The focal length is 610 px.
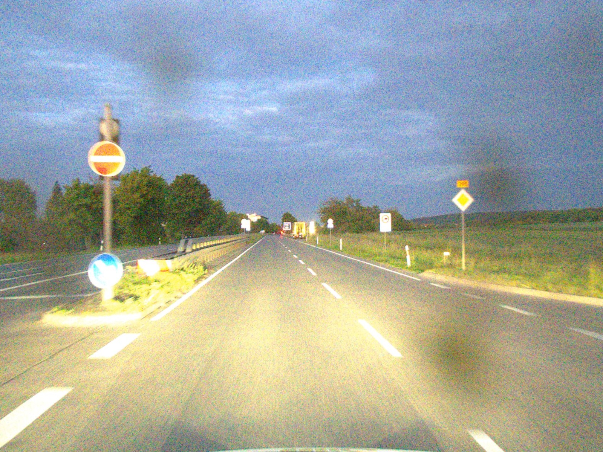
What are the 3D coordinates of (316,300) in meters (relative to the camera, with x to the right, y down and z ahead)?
(0.32, 1.54, 13.22)

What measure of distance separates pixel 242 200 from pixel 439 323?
58744mm

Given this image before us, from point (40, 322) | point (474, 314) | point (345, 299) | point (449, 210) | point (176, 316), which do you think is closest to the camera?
point (40, 322)

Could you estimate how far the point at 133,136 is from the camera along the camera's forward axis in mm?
11078

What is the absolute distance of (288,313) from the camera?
1126cm

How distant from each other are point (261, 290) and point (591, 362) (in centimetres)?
894

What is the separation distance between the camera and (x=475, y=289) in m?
16.9

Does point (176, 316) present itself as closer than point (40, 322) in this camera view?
No

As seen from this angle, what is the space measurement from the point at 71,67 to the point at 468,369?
8118mm

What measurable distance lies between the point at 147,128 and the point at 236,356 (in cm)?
536

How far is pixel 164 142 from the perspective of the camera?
11.1 metres

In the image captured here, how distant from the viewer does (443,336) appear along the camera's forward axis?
29.9 feet

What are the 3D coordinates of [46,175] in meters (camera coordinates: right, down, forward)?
(-4.47, -0.84, 10.62)

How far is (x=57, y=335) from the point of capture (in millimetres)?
8476

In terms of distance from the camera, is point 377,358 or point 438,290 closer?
point 377,358

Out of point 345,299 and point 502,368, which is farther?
point 345,299

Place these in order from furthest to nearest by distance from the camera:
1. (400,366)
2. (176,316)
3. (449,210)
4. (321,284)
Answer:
(449,210), (321,284), (176,316), (400,366)

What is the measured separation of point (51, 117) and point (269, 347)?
5.94 m

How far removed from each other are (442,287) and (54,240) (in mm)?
64116

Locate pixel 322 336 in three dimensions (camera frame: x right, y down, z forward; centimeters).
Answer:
(31, 152, 877)

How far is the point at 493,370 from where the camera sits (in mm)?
6851

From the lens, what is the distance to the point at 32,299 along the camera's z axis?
43.6 ft

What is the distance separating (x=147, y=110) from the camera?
1117cm
